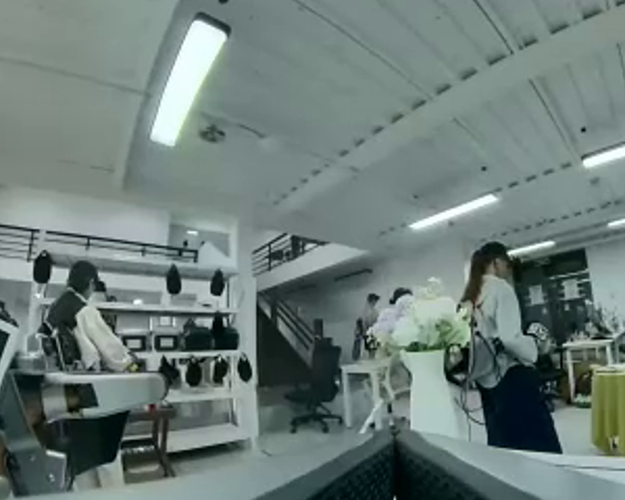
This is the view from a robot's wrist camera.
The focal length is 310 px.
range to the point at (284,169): 3.52 m.
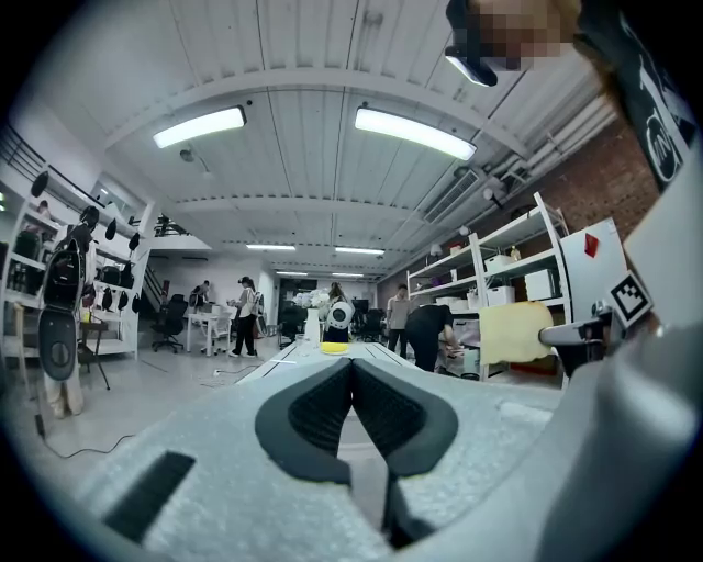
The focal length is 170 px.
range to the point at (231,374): 1.97 m.
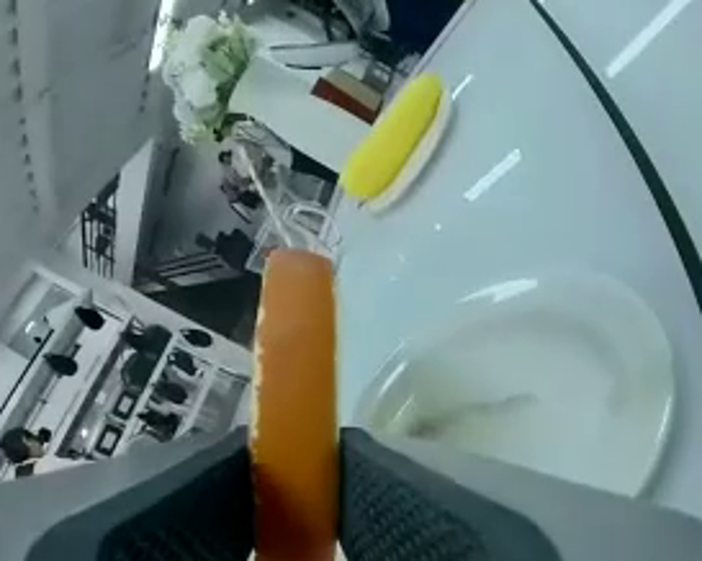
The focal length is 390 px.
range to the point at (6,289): 2.80 m.
